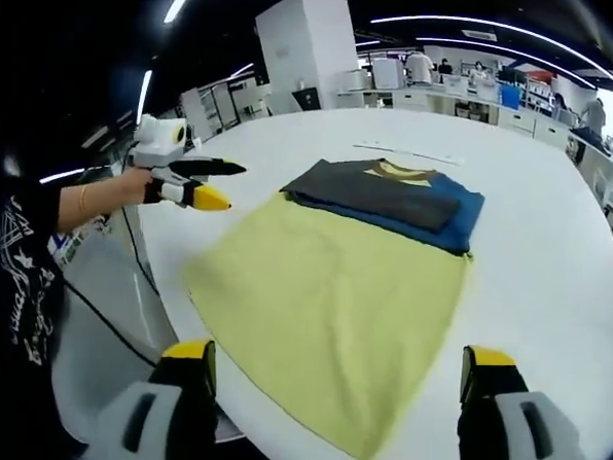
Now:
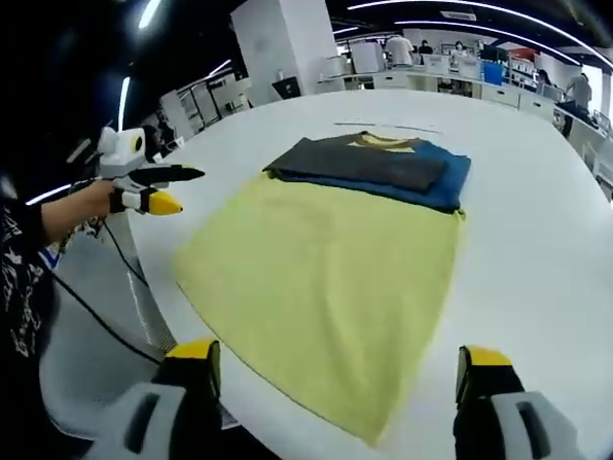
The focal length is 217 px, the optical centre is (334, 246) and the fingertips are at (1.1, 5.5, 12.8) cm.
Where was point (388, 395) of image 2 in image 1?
[384, 421]
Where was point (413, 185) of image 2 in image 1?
[426, 224]
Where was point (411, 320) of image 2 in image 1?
[412, 358]
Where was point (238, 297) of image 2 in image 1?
[248, 319]
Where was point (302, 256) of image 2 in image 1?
[312, 287]
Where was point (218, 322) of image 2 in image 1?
[227, 339]
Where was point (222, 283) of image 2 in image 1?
[234, 303]
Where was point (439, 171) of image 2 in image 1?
[452, 210]
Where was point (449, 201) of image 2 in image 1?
[460, 243]
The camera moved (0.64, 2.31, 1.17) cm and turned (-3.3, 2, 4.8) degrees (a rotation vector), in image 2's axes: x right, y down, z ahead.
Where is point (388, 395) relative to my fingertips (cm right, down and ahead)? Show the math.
Same point in image 1: (384, 421)
Lens distortion: too large to triangulate
Estimated depth ≈ 12.0 cm
Right of the camera ≈ 3.7 cm
Down from the camera ≈ 10.2 cm
Offset = (right, down, depth) - fingertips = (3.7, 10.2, 12.0) - (1.1, 5.5, 12.8) = (2.6, 4.7, -0.8) cm
Would closing now pinch that exact spot? no
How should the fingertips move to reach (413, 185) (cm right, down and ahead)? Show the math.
Same point in image 1: (426, 224)
Lens distortion: too large to triangulate
Estimated depth ≈ 26.0 cm
Right of the camera ≈ 10.3 cm
Down from the camera ≈ -7.9 cm
Offset = (right, down, depth) - fingertips = (10.3, -7.9, 26.0) - (1.1, 5.5, 12.8) = (9.2, -13.4, 13.2) cm
Would closing now pinch that exact spot? no
